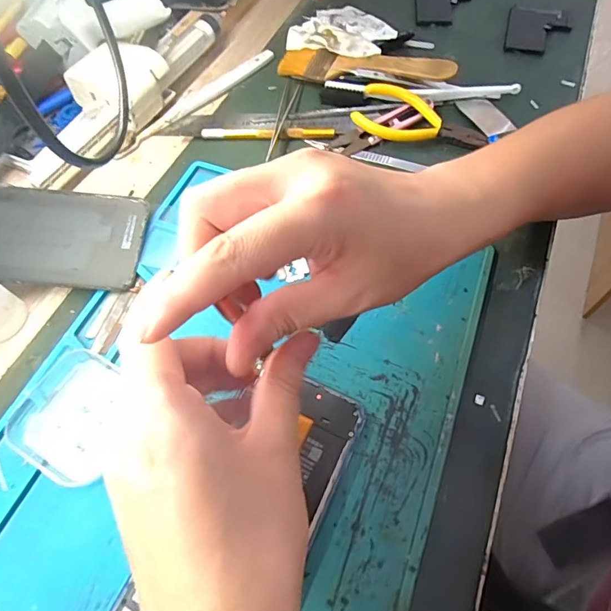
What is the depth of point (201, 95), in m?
0.420
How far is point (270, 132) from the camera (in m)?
0.389
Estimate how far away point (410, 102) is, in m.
0.370
